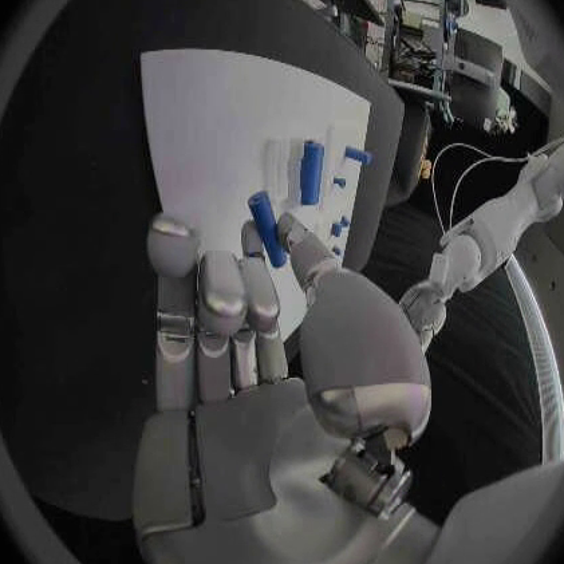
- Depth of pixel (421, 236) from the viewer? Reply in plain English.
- I'd estimate 196.1 centimeters.
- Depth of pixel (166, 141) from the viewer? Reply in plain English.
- I'd estimate 10.0 centimeters.
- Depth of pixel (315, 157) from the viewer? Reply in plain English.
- I'd estimate 18.7 centimeters.
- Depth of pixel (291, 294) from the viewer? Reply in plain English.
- I'd estimate 32.6 centimeters.
